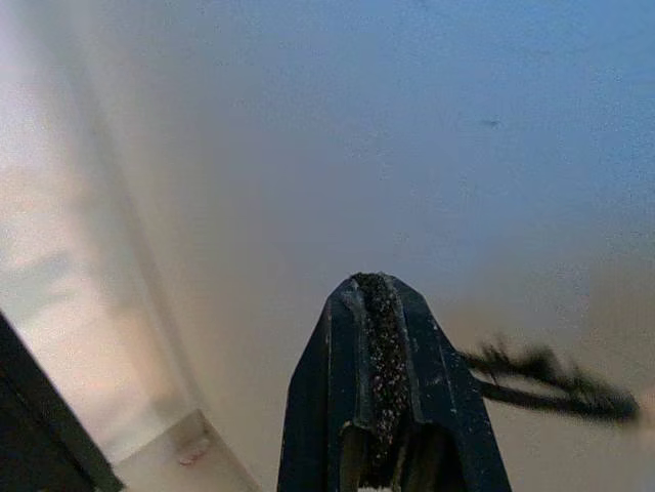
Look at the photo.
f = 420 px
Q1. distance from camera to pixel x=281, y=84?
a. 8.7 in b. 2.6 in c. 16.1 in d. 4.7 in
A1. a

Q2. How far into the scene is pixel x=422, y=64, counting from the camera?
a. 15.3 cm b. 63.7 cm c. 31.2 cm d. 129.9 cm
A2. a

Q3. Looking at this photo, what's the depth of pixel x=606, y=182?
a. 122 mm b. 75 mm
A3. a

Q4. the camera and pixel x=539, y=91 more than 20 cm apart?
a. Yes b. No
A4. b

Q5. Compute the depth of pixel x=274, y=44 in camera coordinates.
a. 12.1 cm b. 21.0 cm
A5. b

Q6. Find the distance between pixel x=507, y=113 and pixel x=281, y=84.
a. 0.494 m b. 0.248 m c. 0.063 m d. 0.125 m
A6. d

